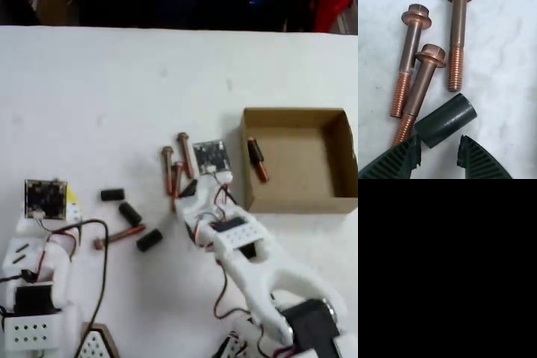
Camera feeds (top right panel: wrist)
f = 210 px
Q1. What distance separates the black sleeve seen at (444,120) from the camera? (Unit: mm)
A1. 137 millimeters

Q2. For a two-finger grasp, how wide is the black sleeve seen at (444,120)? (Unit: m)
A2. 0.019 meters

